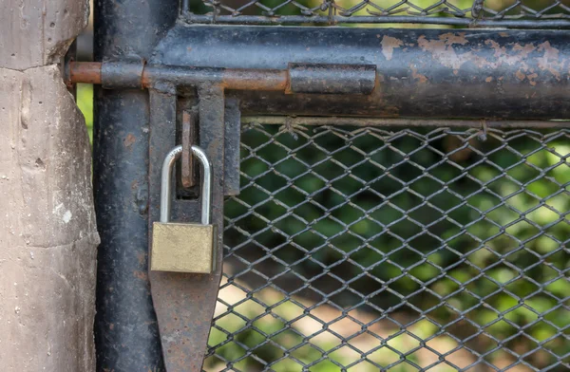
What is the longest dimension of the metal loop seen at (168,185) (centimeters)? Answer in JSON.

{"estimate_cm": 5.4}

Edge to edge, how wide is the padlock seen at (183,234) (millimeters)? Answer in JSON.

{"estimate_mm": 41}

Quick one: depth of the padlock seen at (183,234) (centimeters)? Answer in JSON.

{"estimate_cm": 64.8}

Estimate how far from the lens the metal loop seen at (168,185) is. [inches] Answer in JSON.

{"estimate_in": 25.7}

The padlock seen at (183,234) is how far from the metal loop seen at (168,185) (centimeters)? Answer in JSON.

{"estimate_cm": 3.4}

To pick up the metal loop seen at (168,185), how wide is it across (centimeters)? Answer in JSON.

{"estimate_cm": 3.3}

